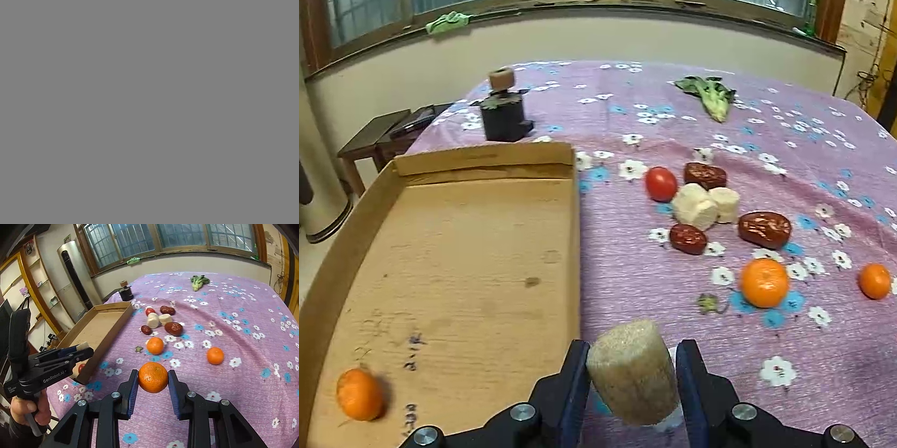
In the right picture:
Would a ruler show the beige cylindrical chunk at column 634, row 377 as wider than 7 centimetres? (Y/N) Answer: N
